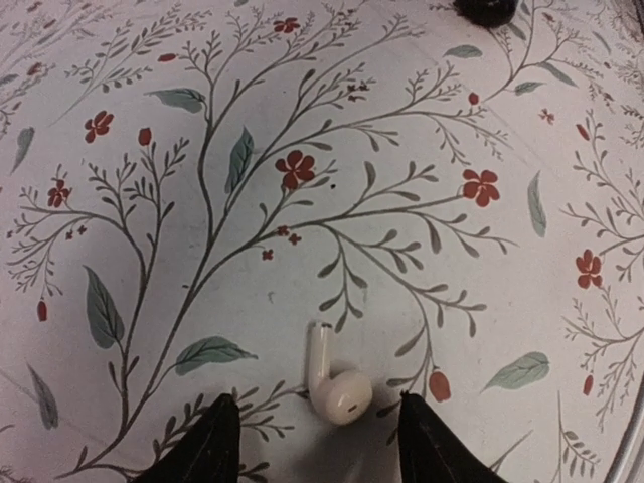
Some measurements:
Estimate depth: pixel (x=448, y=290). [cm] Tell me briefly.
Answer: The picture puts pixel (x=448, y=290) at a depth of 11 centimeters.
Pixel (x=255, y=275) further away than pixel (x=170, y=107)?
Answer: no
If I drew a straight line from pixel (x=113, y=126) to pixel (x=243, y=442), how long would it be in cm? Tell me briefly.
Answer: From pixel (x=113, y=126) to pixel (x=243, y=442) it is 14 centimeters.
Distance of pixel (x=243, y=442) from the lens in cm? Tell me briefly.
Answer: The camera depth at pixel (x=243, y=442) is 9 centimeters.
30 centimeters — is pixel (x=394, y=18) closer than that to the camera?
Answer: yes
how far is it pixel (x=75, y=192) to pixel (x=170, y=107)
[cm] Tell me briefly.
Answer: distance from pixel (x=75, y=192) to pixel (x=170, y=107) is roughly 5 centimeters
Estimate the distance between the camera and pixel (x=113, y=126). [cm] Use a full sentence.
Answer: From the viewpoint of this photo, pixel (x=113, y=126) is 13 centimeters away.
